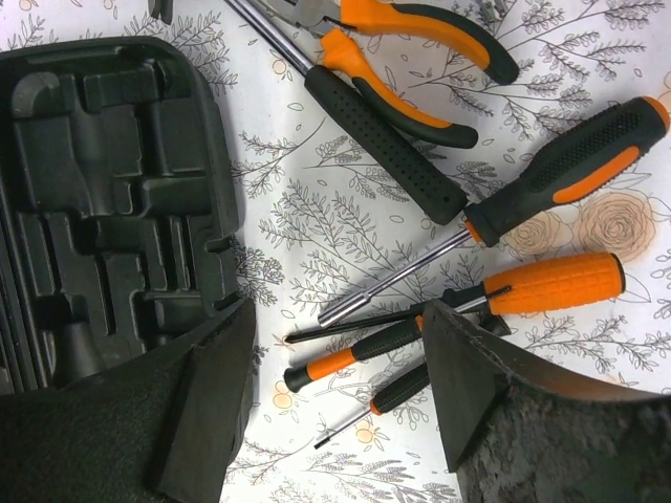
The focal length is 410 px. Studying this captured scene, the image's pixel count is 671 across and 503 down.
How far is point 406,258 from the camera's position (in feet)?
0.775

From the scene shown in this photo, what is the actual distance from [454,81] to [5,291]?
0.296 m

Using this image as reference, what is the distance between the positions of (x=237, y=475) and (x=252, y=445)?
0.093 feet

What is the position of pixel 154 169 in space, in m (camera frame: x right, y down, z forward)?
(-0.104, -0.049, 0.230)

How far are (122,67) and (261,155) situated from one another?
0.090 meters

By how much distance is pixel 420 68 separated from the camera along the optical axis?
0.703 ft

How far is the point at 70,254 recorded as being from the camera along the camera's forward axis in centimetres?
24.7

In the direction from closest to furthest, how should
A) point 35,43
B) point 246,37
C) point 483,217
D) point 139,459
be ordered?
point 139,459 < point 483,217 < point 246,37 < point 35,43

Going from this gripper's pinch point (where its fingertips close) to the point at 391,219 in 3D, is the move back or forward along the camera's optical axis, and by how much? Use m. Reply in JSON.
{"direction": "forward", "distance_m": 0.084}

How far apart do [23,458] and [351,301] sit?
19.6 centimetres

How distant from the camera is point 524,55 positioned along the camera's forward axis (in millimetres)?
204

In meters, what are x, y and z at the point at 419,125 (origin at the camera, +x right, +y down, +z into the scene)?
(0.040, -0.065, 0.203)

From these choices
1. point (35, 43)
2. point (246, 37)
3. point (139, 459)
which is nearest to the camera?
point (139, 459)

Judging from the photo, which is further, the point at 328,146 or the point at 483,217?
the point at 328,146

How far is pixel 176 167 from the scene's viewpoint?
0.222 meters

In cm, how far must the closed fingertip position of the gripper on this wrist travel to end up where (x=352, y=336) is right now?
10.7

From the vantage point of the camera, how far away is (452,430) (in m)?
0.111

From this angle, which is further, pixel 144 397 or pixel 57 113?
pixel 57 113

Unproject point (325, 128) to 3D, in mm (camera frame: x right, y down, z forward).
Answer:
(-8, -72, 229)

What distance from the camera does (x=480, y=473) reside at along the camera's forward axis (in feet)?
0.289

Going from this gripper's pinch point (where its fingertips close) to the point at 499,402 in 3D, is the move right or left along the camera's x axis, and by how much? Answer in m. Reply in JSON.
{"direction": "right", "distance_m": 0.031}

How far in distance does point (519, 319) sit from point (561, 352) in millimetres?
31

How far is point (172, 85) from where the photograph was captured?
22.6 cm

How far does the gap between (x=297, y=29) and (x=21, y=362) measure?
0.888 feet

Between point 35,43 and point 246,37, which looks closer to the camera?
point 246,37

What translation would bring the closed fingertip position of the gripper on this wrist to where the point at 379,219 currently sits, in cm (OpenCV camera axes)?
(2.3, -3.9, 8.5)

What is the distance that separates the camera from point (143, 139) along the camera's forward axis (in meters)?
0.224
